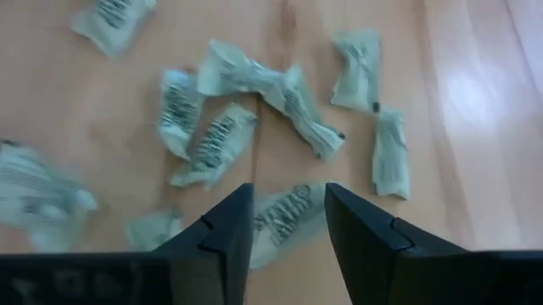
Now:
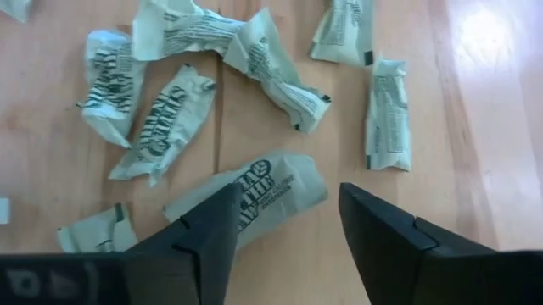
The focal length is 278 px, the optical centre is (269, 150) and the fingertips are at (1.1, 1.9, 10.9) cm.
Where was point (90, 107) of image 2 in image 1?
[164, 126]
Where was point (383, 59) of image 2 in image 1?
[386, 109]
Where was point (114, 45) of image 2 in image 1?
[183, 82]
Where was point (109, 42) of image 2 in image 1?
[179, 79]
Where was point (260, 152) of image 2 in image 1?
[288, 174]
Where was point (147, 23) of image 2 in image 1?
[210, 68]
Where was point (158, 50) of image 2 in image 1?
[217, 89]
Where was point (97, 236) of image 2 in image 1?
[158, 230]
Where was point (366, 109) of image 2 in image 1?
[373, 147]
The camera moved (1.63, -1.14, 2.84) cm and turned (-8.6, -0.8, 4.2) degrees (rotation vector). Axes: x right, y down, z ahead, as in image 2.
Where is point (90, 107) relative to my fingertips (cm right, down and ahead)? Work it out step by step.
Same point in image 1: (164, 126)
Lens distortion: small
Corrected for the turn = (164, 126) rotated by (8.6, 0.8, -4.2) degrees = (163, 91)
Parallax in x = 163 − 90 = 73 px
Pixels from centre = 163 − 269 = -106 px
Depth = (focal length × move right − pixels from centre × move ahead) / parallax = (278 × 1.63 − (-106) × 2.84) / 73 = (453.14 − (-301.04)) / 73 = 754.18 / 73 = 10.3 cm
Right of the camera = (x − centre x) × depth / focal length = (90 − 269) × 10.3 / 278 = -6.6 cm
Down from the camera = (y − centre y) × depth / focal length = (107 − 150) × 10.3 / 278 = -1.6 cm
Offset = (right, down, depth) − fingertips = (-6.6, -1.6, 10.3) − (1.1, 1.9, 10.9) = (-7.7, -3.5, -0.6) cm
Would the fingertips close on that exact spot? no
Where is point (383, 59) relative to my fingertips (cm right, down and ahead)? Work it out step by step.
Same point in image 1: (386, 109)
Lens distortion: small
Corrected for the turn = (386, 109) rotated by (8.6, 0.8, -4.2) degrees = (390, 56)
Parallax in x = 390 − 383 = 7 px, too small to triangulate
Depth by eye ≈ 13.7 cm
Right of the camera = (x − centre x) × depth / focal length = (383 − 269) × 13.7 / 278 = 5.6 cm
Down from the camera = (y − centre y) × depth / focal length = (59 − 150) × 13.7 / 278 = -4.5 cm
Offset = (right, down, depth) − fingertips = (5.6, -4.5, 13.7) − (1.1, 1.9, 10.9) = (4.5, -6.4, 2.8) cm
Would the fingertips close on that exact spot? no
